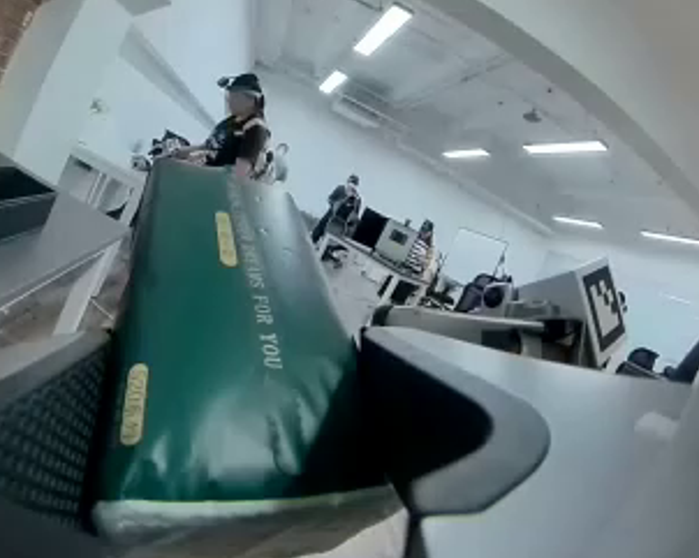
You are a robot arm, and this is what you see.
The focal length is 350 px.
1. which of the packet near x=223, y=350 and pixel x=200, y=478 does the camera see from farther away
packet near x=223, y=350
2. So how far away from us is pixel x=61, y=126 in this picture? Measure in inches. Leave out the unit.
32.7
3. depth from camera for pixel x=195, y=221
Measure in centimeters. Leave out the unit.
11.8
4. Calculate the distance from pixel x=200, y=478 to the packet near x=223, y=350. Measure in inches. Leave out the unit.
1.4
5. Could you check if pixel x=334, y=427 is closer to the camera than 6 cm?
no
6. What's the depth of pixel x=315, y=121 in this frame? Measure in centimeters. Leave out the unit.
391.0
